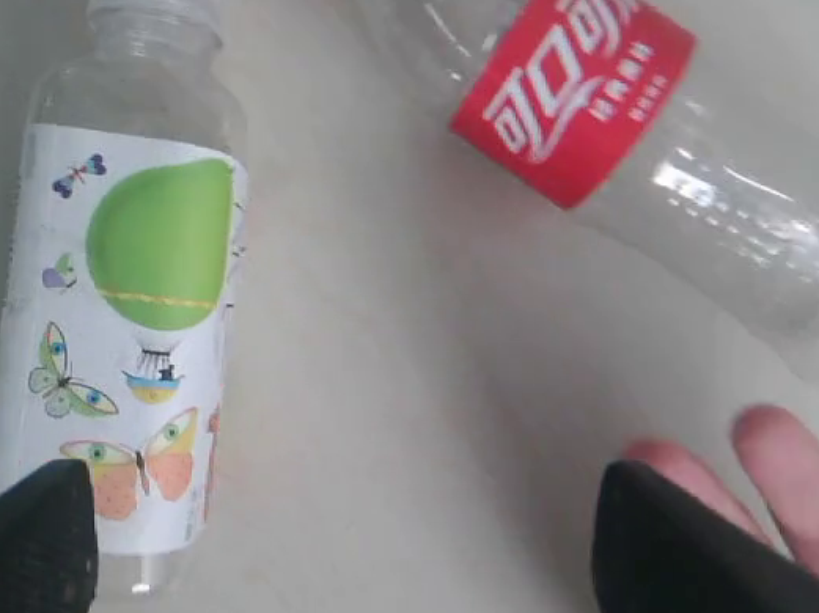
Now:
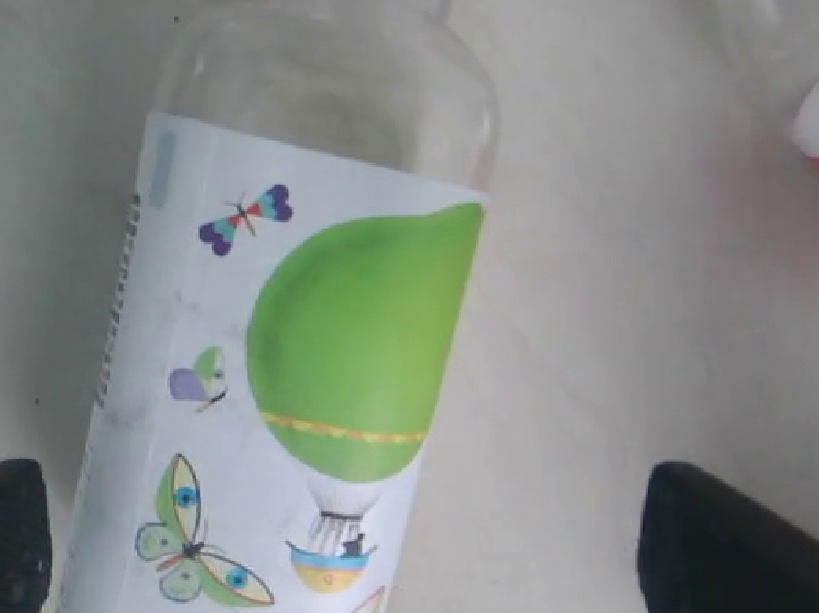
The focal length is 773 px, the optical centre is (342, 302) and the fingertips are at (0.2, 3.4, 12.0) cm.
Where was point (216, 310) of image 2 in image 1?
[66, 231]
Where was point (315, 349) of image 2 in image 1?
[127, 248]
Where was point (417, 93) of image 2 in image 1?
[184, 101]
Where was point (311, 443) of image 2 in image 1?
[131, 306]
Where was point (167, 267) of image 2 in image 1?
[36, 210]
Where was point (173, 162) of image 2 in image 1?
[35, 149]
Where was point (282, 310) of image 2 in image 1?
[105, 227]
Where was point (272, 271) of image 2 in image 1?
[97, 204]
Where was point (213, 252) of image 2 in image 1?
[61, 197]
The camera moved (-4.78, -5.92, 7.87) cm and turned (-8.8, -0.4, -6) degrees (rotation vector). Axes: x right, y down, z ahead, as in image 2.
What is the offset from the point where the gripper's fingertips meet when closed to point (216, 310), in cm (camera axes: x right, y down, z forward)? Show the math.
In image 1: (66, 231)
Lens distortion: small
Without the rotation = (66, 231) rotated by (8.8, 0.4, 6) degrees = (80, 80)
Parallax in y = 80 − 310 = -230 px
Pixels from centre = 80 − 302 = -222 px
Depth = (focal length × move down − pixels from centre × move ahead) ÷ parallax = (773 × (-5.92) − (-222) × 7.87) ÷ (-230) = (-4576.16 − (-1747.14)) ÷ (-230) = -2829.02 ÷ (-230) = 12.3 cm
Right of the camera = (x − centre x) × depth ÷ focal length = (216 − 342) × 12.3 ÷ 773 = -2.0 cm
Down from the camera = (y − centre y) × depth ÷ focal length = (310 − 302) × 12.3 ÷ 773 = 0.1 cm
From the fingertips = (right, down, depth) − fingertips = (-2.0, 0.1, 12.3) − (0.2, 3.4, 12.0) = (-2.2, -3.3, 0.3) cm
If I closed now, would that point be between the fingertips? no
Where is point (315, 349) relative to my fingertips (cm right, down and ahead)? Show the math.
In image 1: (127, 248)
Lens distortion: small
Without the rotation = (127, 248) rotated by (8.8, 0.4, 6) degrees = (141, 104)
Parallax in y = 104 − 349 = -245 px
Pixels from centre = 104 − 302 = -198 px
Depth = (focal length × move down − pixels from centre × move ahead) ÷ parallax = (773 × (-5.92) − (-198) × 7.87) ÷ (-245) = (-4576.16 − (-1558.26)) ÷ (-245) = -3017.9 ÷ (-245) = 12.3 cm
Right of the camera = (x − centre x) × depth ÷ focal length = (315 − 342) × 12.3 ÷ 773 = -0.4 cm
Down from the camera = (y − centre y) × depth ÷ focal length = (349 − 302) × 12.3 ÷ 773 = 0.7 cm
From the fingertips = (right, down, depth) − fingertips = (-0.4, 0.7, 12.3) − (0.2, 3.4, 12.0) = (-0.6, -2.7, 0.3) cm
If I closed now, would that point be between the fingertips? no
